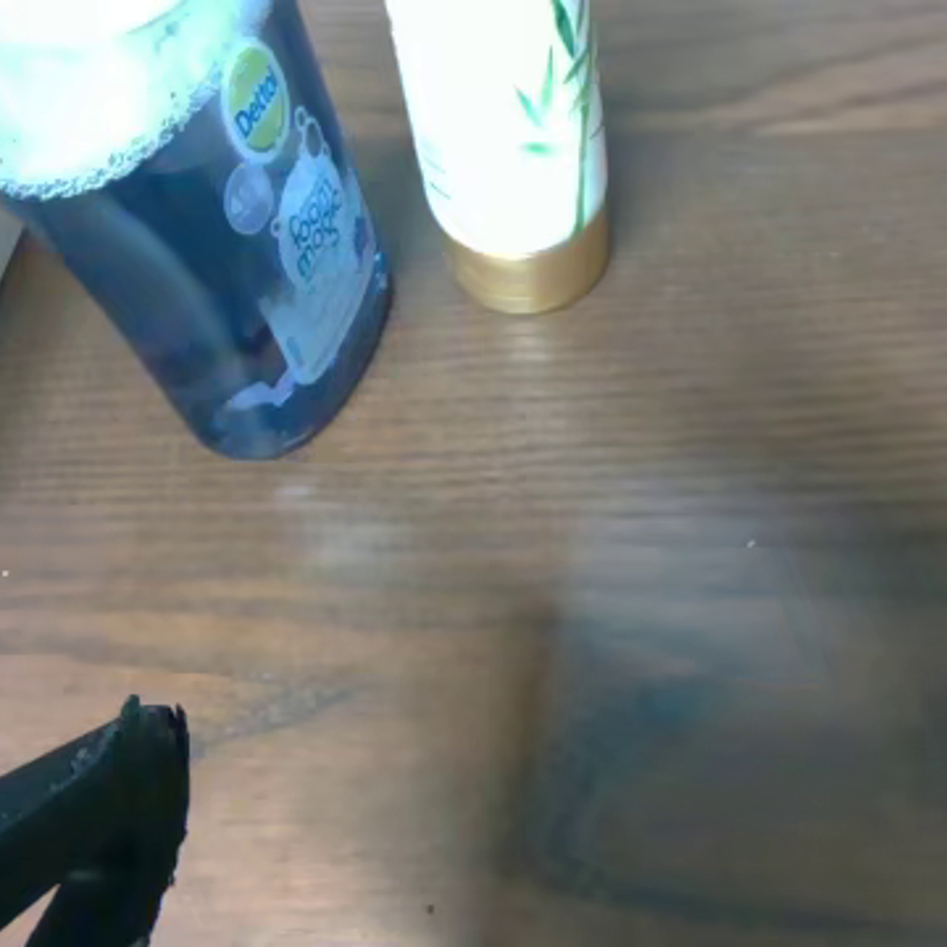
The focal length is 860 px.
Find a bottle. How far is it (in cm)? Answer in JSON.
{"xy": [145, 130], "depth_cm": 15.1}
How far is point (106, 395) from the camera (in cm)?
23.6
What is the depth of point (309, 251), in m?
0.197
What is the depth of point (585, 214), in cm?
22.2
